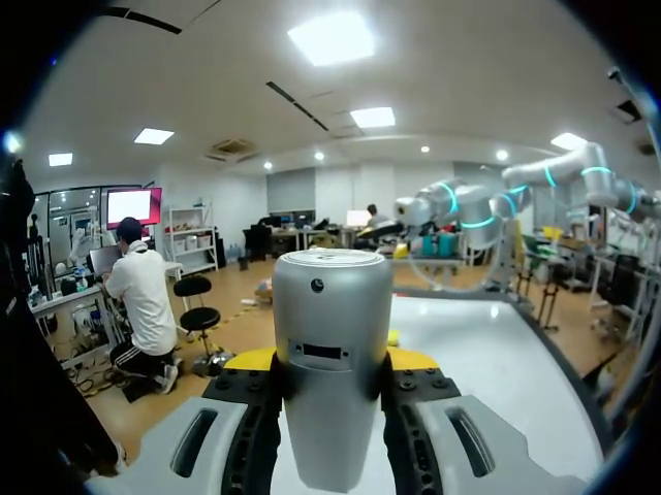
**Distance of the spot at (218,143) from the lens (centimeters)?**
329.6 cm.

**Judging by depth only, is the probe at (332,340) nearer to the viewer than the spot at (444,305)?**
Yes.

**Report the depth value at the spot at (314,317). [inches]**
2.9 in.

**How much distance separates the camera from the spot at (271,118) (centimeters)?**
270.3 cm.

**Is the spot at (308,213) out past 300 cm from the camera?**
Yes.

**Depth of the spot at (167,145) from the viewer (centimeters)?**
271.5 cm.

